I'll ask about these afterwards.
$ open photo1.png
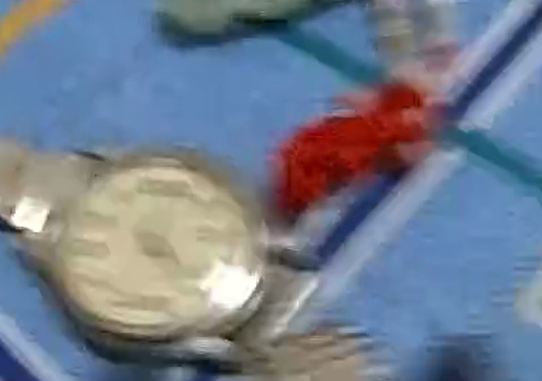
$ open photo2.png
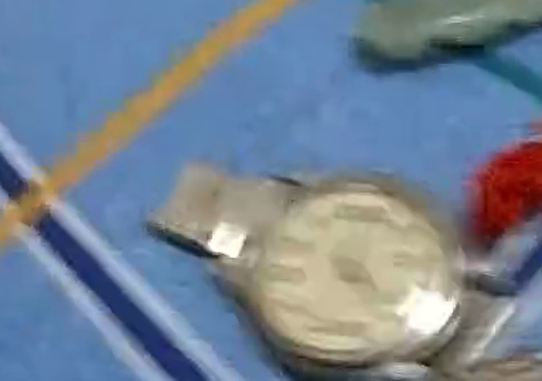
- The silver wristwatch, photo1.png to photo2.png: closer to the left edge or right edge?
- Right edge
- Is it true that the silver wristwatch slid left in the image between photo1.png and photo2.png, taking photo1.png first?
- No
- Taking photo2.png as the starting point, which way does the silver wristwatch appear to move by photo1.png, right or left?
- Left
